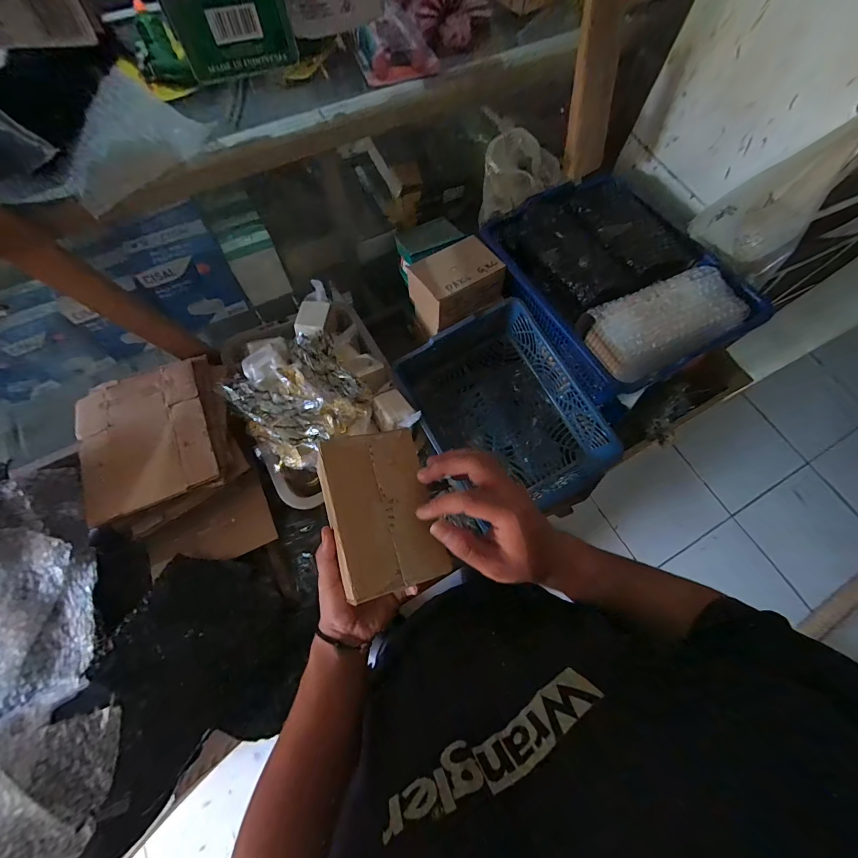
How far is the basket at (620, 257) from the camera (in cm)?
55.5
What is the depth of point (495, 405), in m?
0.520
